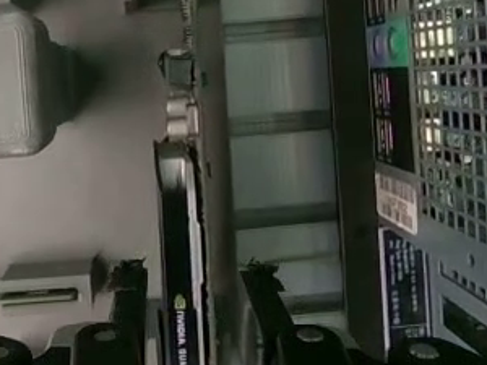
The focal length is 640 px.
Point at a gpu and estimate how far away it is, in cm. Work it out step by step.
Pixel: (181, 172)
Edges: (163, 290), (204, 288)
Apparent span = sqrt((204 - 163)^2 + (290 - 288)^2) = 41 px
Physical span ≈ 1.2 cm
Distance = focal length * physical span / apparent span = 640 * 1.2 / 41 = 18.7 cm
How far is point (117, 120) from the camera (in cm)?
26.3
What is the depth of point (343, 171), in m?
0.26
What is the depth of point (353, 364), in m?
0.10
